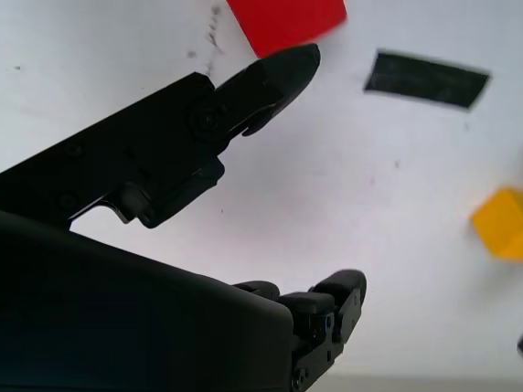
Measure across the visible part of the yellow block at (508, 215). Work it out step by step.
Actual span ≈ 6.7 cm
Edge pixels: (508, 186), (508, 260)
Span in the image = 260 - 186 = 74 px
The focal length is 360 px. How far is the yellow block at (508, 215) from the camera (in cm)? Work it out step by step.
Distance = focal length * actual span / span in the image = 360 * 6.7 / 74 = 32.6 cm
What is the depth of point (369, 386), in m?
0.707
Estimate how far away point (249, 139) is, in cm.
27.8
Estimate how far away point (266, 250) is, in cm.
38.4
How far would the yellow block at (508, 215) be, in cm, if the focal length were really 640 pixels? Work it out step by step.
Distance = focal length * actual span / span in the image = 640 * 6.7 / 74 = 57.9 cm
